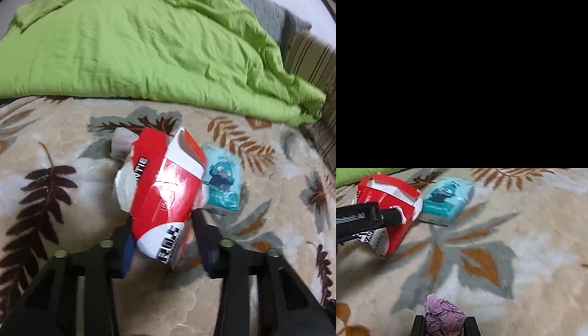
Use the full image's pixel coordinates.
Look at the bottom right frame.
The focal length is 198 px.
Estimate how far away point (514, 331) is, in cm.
12.3
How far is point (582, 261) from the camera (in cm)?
13.6
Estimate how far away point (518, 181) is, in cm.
23.5
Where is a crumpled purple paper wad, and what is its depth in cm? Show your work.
Position in the image: (445, 327)
Edge pixels: (425, 322), (463, 322)
Span in the image = 463 - 425 = 38 px
True span ≈ 2.2 cm
Depth = focal length × true span / span in the image = 198 × 2.2 / 38 = 11.5 cm
